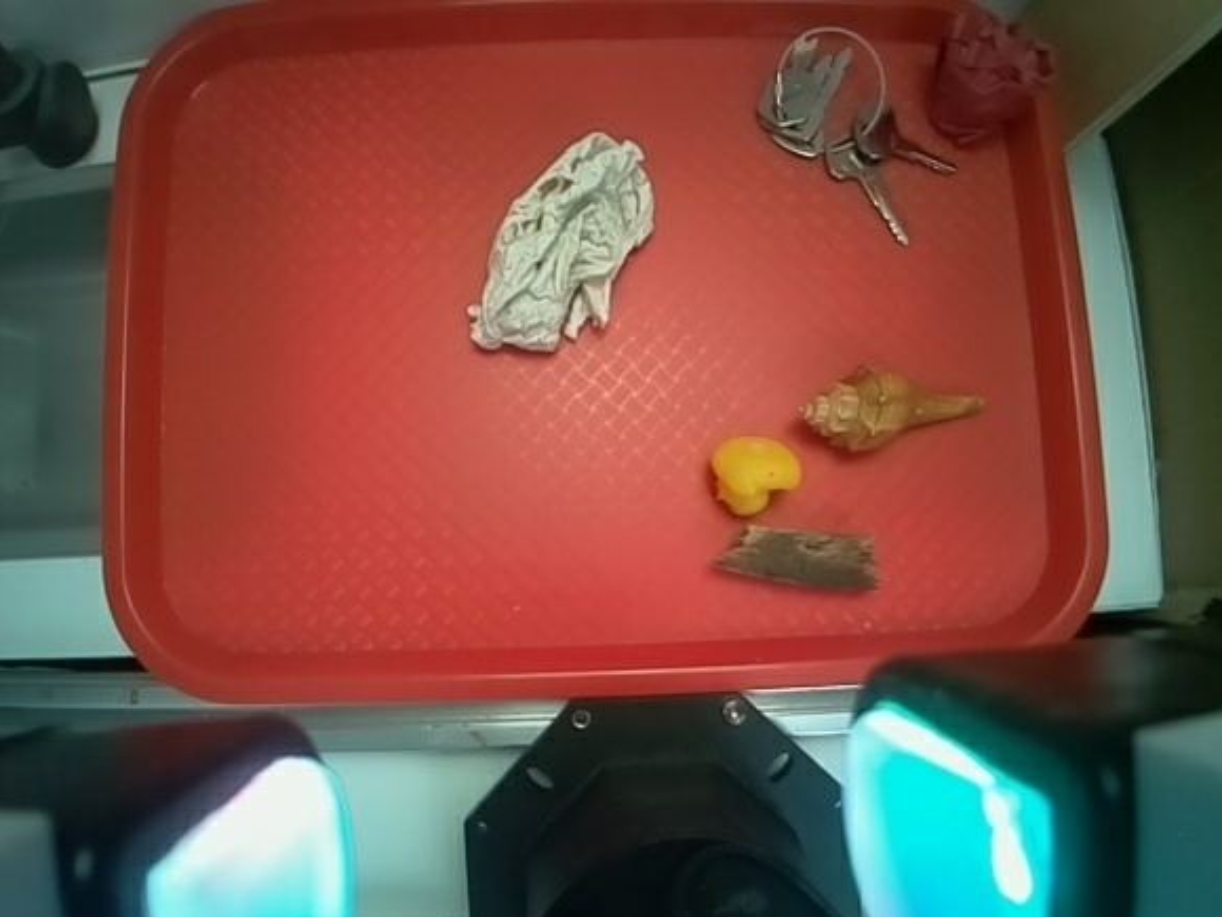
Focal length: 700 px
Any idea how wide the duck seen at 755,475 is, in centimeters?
3.4 centimeters
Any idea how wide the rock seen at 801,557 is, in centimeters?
2.2 centimeters
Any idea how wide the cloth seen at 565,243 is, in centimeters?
4.8 centimeters
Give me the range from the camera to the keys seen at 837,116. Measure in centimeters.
30.0 centimeters
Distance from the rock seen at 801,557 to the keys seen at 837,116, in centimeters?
19.8 centimeters
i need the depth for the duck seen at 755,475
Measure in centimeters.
26.4 centimeters
